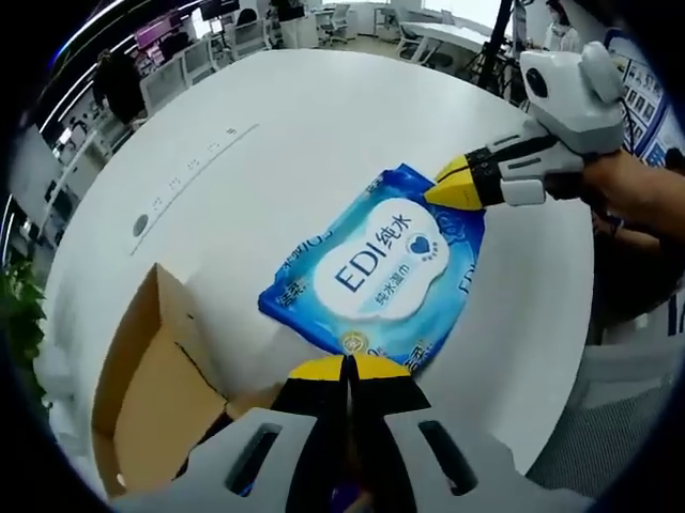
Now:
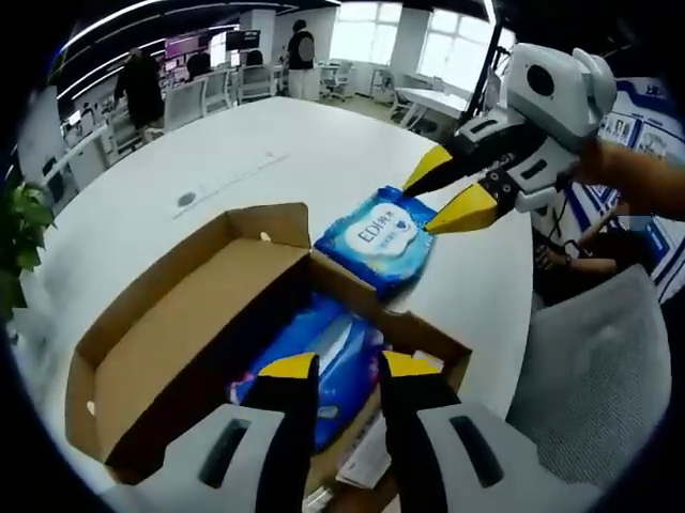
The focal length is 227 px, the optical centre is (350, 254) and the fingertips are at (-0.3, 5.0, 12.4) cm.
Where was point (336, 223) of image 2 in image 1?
[297, 255]
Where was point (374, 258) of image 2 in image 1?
[360, 325]
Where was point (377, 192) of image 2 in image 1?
[380, 179]
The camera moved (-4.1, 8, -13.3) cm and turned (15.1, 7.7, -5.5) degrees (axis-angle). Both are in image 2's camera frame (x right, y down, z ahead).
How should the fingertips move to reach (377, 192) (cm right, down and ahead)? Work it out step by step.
In image 1: (380, 179)
Lens distortion: small
With the camera's turn undone = (380, 179) rotated by (-15.1, -7.7, 5.5) degrees = (352, 243)
Shift in y = 243 − 192 = 51 px
Pixels from centre = 243 − 254 = -11 px
Depth = (focal length × move down − pixels from centre × move ahead) ÷ shift = (227 × 8 − (-11) × (-13.3)) ÷ 51 = (1816 − 146.3) ÷ 51 = 1669.7 ÷ 51 = 32.7 cm
Right of the camera ≈ 4.0 cm
Down from the camera ≈ -9.1 cm
From the fingertips = (right, down, depth) − fingertips = (4.0, -9.1, 32.7) − (-0.3, 5.0, 12.4) = (4.3, -14.1, 20.3) cm
Between the fingers? no
